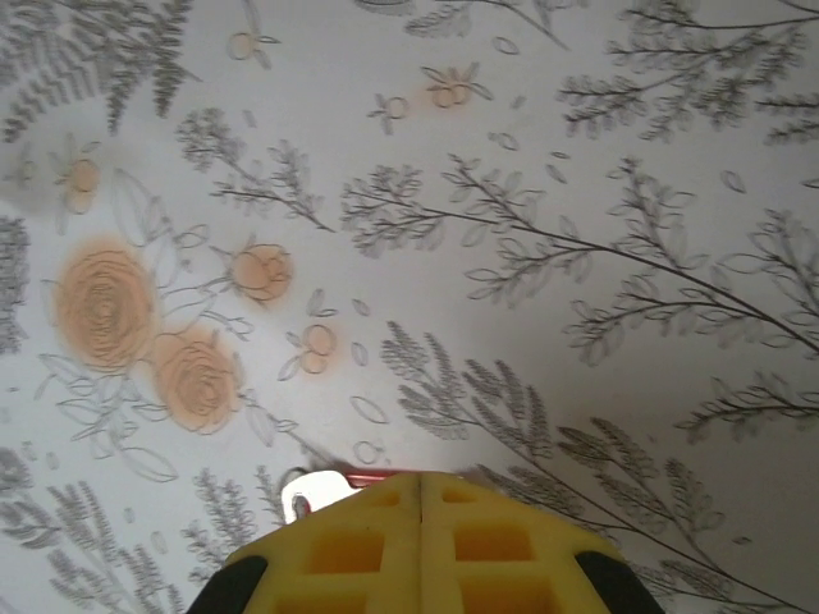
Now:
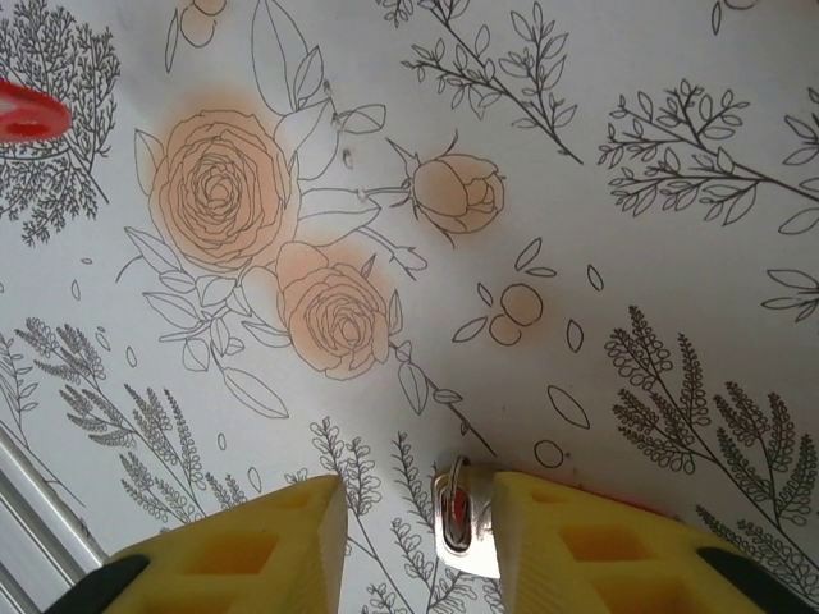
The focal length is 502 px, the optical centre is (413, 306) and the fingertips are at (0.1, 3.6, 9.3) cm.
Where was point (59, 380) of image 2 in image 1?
out of view
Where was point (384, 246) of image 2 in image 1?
[221, 321]
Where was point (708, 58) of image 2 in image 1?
[388, 149]
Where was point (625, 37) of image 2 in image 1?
[338, 148]
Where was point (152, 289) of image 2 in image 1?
[64, 399]
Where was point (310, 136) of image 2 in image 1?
[160, 256]
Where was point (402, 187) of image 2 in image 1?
[225, 276]
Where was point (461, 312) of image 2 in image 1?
[281, 357]
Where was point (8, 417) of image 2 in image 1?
out of view
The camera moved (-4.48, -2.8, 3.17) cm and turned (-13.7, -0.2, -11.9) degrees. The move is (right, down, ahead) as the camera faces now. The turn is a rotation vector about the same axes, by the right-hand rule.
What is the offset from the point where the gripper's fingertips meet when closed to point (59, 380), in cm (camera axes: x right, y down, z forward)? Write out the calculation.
Same point in image 1: out of view, so can't triangulate
Depth ≈ 14.5 cm
Right of the camera ≈ -10.4 cm
Down from the camera ≈ 2.2 cm
Offset = (right, down, depth) - fingertips = (-10.4, 2.2, 14.5) - (0.1, 3.6, 9.3) = (-10.5, -1.4, 5.2) cm
Would closing now pinch that exact spot? no
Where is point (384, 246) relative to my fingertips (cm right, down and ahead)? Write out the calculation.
Same point in image 1: (221, 321)
Lens distortion: small
With the camera's turn undone = (221, 321) rotated by (13.7, 0.2, 11.9) degrees = (231, 159)
Parallax in x = 231 - 384 = -153 px
Pixels from centre = 231 - 413 = -182 px
Depth = (focal length · move right - pixels from centre · move ahead) / parallax = (502 · (-4.48) - (-182) · 3.17) / (-153) = (-2248.96 - (-576.94)) / (-153) = -1672.02 / (-153) = 10.9 cm
Right of the camera = (x - centre x) · depth / focal length = (384 - 413) · 10.9 / 502 = -0.6 cm
Down from the camera = (y - centre y) · depth / focal length = (246 - 306) · 10.9 / 502 = -1.3 cm
Offset = (right, down, depth) - fingertips = (-0.6, -1.3, 10.9) - (0.1, 3.6, 9.3) = (-0.7, -4.9, 1.6) cm
Would closing now pinch that exact spot? no
